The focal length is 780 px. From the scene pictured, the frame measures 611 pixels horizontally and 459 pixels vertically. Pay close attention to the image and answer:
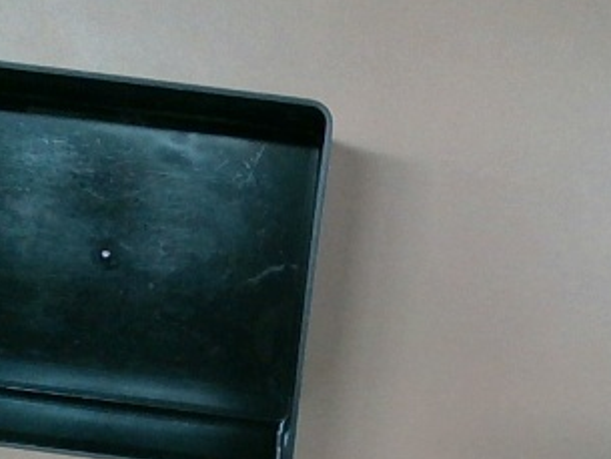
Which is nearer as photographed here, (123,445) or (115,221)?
(123,445)

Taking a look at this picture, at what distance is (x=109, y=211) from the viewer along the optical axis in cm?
59.6

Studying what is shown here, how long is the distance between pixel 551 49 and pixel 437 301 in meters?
0.202

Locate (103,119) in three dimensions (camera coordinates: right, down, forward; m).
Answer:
(-0.148, -0.079, 0.595)

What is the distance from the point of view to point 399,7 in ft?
1.910

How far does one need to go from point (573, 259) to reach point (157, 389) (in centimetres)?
33.3

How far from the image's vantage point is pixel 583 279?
1.889 ft

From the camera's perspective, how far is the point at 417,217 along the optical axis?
583 millimetres

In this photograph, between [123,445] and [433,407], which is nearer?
[123,445]

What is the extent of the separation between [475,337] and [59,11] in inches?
15.35

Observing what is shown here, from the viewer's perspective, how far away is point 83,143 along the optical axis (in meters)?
0.596

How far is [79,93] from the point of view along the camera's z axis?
560mm

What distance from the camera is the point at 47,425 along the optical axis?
1.803ft

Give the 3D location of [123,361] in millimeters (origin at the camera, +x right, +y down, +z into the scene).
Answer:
(-140, 102, 596)

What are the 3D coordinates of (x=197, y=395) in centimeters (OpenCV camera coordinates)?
(-8.3, 12.9, 59.3)

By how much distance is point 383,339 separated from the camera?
585 mm

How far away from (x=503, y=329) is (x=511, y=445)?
92mm

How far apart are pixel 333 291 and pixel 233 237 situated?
0.280 ft

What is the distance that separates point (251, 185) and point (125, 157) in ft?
0.314

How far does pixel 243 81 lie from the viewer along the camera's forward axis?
0.590 m
